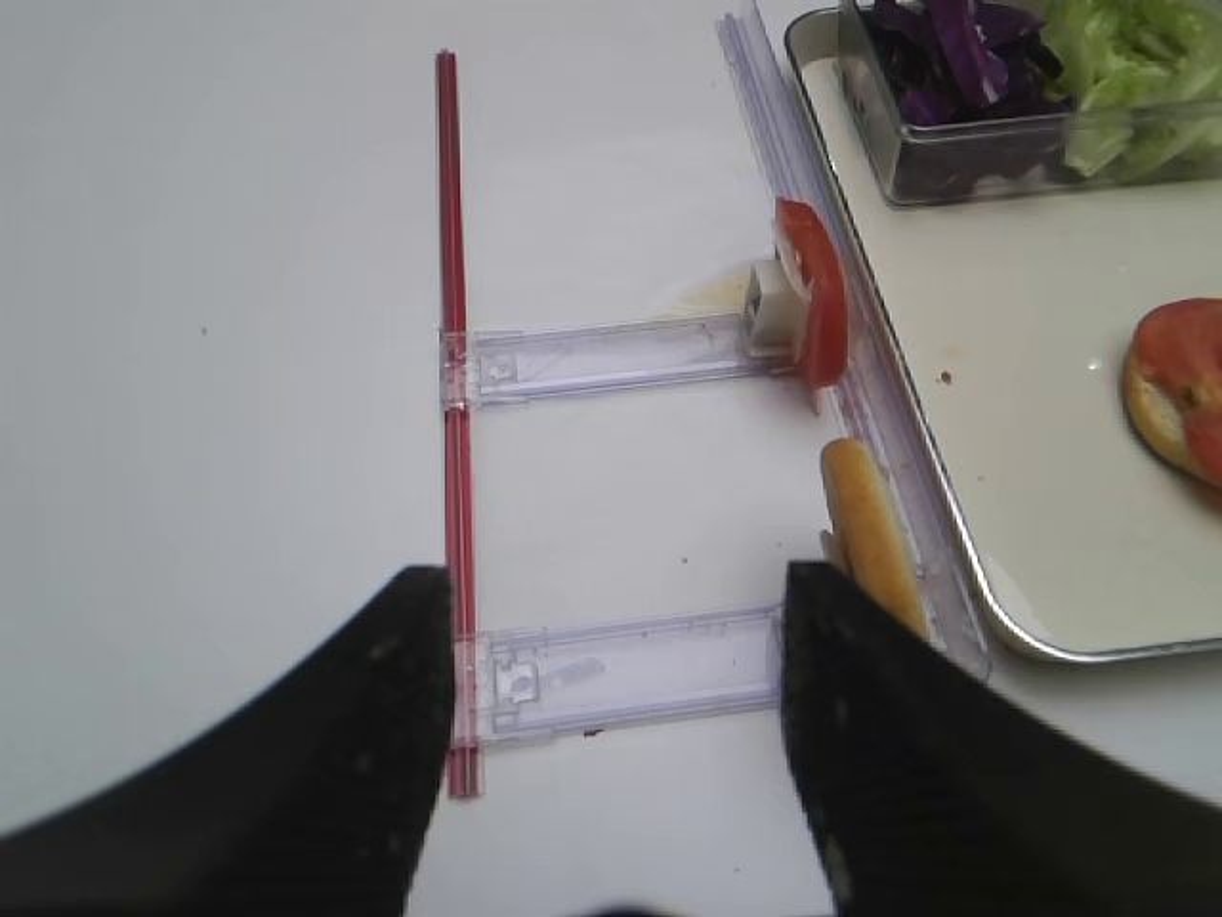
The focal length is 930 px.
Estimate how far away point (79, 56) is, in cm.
53.9
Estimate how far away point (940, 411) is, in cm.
39.3
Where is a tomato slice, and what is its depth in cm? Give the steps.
Location: (804, 239)
Opposite edges: (802, 203), (831, 384)
Apparent size = √((831 - 802)² + (384 - 203)²) = 183 px
True size ≈ 7.6 cm
Depth = focal length · true size / apparent size = 930 · 7.6 / 183 = 38.6 cm
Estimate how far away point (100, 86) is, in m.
0.523
